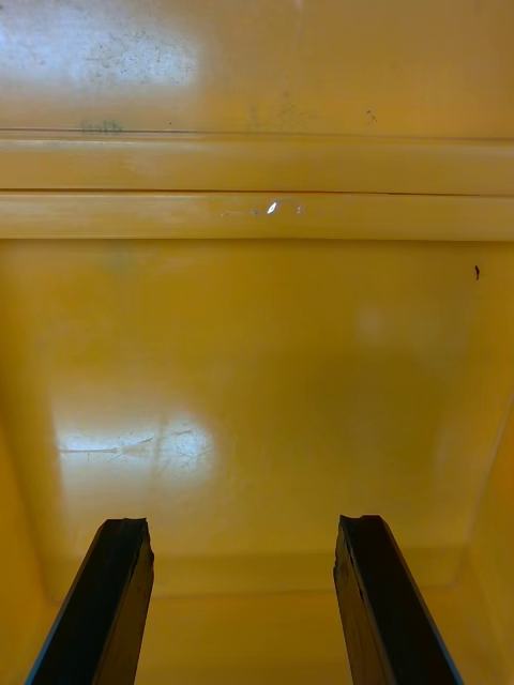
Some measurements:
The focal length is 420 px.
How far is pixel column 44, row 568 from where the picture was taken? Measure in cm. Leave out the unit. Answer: 29.0
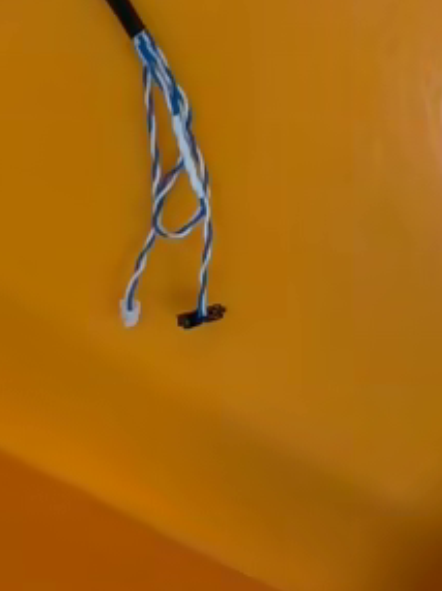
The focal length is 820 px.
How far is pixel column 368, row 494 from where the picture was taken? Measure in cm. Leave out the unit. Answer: 28.6
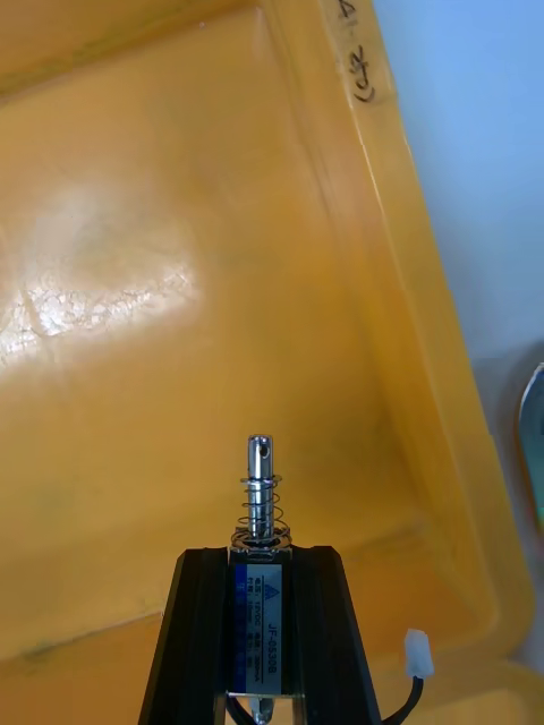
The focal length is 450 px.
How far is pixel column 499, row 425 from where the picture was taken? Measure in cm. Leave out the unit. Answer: 23.0
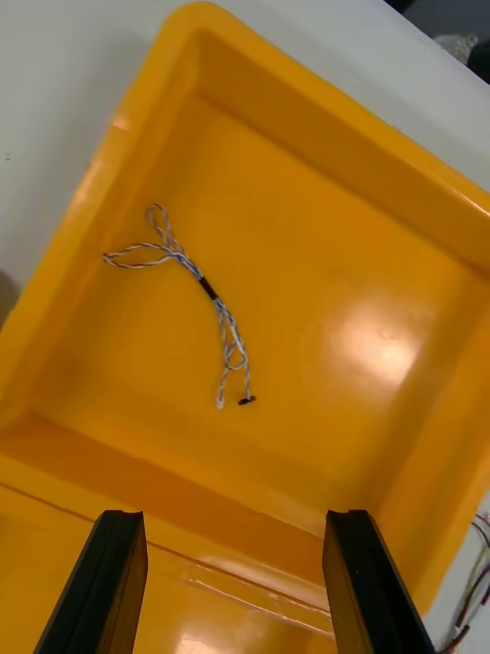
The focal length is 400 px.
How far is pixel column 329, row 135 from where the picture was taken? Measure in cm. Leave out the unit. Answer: 27.9
